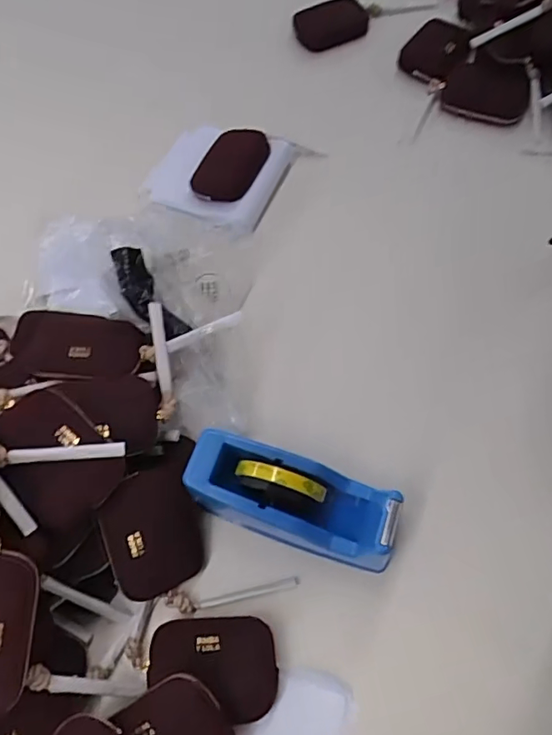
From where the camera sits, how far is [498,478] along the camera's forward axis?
570 mm

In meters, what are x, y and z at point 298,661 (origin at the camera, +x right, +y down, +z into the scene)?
(0.020, 0.270, 0.481)

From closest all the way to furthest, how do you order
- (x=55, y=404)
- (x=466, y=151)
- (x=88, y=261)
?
(x=55, y=404)
(x=88, y=261)
(x=466, y=151)

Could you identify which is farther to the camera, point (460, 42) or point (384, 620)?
point (460, 42)

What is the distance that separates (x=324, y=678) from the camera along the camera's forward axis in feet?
1.563

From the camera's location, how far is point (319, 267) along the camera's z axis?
2.456ft

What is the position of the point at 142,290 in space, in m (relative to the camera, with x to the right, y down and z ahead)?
(-0.142, -0.082, 0.557)

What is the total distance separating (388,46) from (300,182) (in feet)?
1.070

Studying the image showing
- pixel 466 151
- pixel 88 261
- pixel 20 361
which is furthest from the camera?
pixel 466 151

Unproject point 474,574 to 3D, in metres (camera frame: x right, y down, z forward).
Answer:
(0.196, 0.205, 0.518)

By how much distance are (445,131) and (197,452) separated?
23.92 inches

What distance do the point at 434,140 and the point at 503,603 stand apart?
0.626 meters

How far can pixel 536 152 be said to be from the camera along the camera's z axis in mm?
727

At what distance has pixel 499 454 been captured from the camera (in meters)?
0.587

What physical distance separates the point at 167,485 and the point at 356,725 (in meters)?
0.274

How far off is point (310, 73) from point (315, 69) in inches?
0.42

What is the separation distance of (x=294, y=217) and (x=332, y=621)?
510 mm

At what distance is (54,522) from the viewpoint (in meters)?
0.455

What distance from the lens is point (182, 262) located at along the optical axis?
0.621 meters

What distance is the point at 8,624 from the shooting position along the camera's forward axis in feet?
1.362

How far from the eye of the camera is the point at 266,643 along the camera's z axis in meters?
0.476

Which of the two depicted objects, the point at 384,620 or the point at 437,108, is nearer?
the point at 384,620
